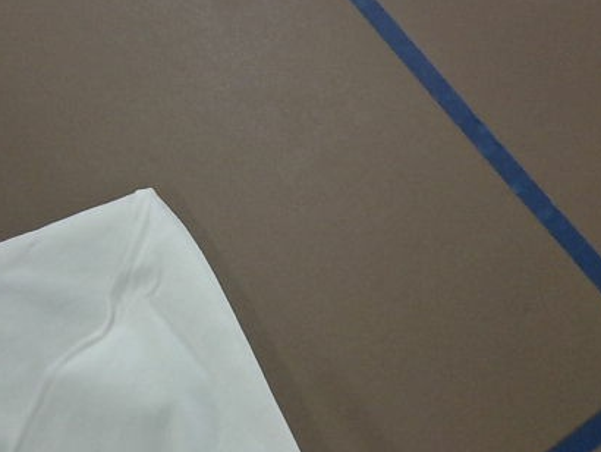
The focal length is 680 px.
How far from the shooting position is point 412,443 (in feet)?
0.90

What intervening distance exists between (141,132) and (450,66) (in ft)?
0.49

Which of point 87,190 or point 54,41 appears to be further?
point 54,41

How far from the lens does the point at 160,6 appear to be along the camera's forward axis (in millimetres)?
340

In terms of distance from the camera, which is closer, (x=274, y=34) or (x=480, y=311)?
(x=480, y=311)

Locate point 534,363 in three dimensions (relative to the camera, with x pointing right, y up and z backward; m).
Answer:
(0.095, -0.056, -0.282)

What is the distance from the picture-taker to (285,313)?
0.961 ft

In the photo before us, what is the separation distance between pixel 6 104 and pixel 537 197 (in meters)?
0.26

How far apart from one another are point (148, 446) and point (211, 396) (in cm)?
3.3

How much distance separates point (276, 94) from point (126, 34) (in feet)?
0.28

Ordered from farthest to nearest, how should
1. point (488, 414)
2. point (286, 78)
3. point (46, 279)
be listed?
point (286, 78)
point (46, 279)
point (488, 414)

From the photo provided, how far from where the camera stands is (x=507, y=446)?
0.896ft

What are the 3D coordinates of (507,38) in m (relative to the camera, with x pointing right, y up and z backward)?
(0.097, 0.088, -0.324)

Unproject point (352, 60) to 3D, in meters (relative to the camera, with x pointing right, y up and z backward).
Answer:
(0.025, 0.079, -0.325)

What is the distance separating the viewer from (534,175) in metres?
0.30

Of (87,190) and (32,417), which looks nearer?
(32,417)

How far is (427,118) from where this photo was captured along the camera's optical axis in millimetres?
315

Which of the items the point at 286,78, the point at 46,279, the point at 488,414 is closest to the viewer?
the point at 488,414

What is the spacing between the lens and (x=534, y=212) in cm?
29.9

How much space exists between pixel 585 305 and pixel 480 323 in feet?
0.14

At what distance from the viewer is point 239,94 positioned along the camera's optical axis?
32.4cm

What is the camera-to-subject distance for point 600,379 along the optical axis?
279mm

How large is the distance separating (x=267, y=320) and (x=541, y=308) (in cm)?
11.5
